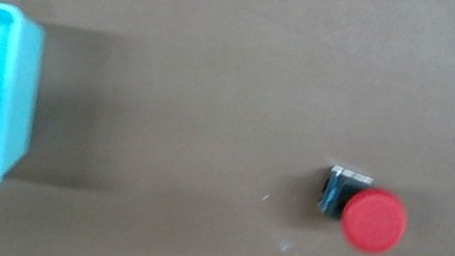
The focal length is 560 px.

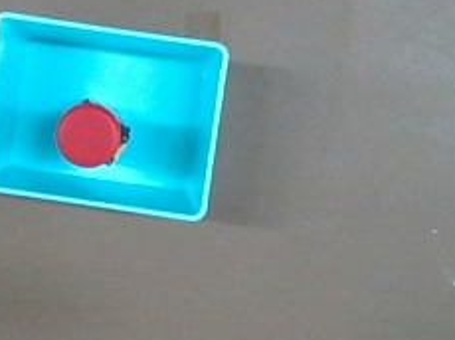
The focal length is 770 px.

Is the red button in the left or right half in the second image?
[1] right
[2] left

[2] left

